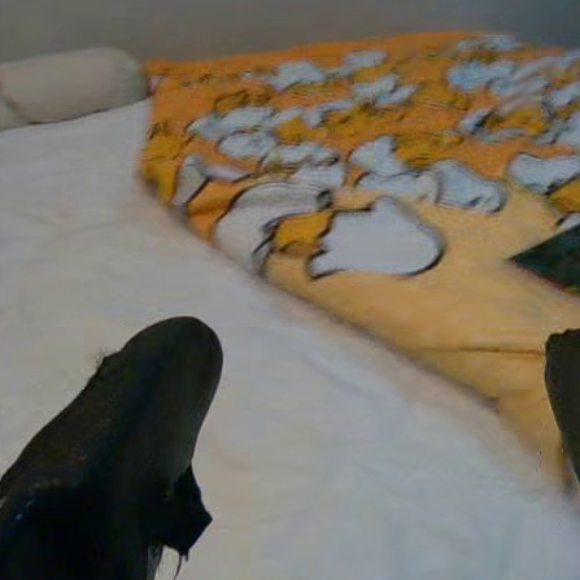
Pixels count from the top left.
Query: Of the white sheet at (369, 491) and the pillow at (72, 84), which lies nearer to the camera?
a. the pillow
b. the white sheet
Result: b
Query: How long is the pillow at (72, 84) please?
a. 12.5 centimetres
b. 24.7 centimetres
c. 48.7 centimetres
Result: b
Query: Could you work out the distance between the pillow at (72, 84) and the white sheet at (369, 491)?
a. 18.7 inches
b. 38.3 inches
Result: b
